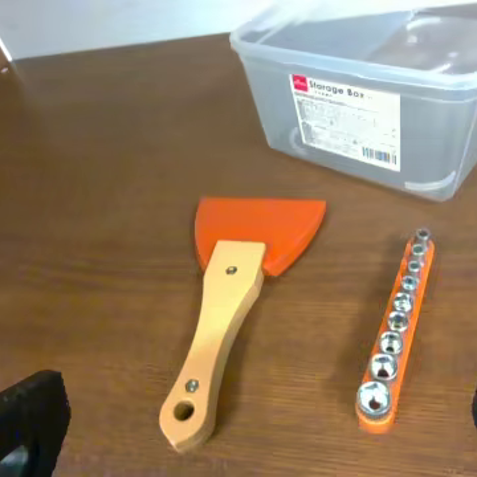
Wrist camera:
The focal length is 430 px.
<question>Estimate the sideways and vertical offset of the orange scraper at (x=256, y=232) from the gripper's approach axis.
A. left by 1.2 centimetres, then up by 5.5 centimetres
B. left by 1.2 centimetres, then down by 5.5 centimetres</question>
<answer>B. left by 1.2 centimetres, then down by 5.5 centimetres</answer>
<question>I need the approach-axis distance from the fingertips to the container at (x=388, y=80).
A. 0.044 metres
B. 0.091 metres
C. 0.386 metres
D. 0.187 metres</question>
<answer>D. 0.187 metres</answer>
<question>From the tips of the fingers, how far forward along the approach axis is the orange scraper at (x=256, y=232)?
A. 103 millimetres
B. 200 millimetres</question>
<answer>B. 200 millimetres</answer>
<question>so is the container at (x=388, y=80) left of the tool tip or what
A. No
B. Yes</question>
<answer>A. No</answer>
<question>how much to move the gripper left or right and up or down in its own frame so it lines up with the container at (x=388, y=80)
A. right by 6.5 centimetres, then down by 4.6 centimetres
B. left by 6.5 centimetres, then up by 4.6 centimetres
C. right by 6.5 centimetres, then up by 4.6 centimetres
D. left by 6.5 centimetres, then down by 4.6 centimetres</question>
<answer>C. right by 6.5 centimetres, then up by 4.6 centimetres</answer>
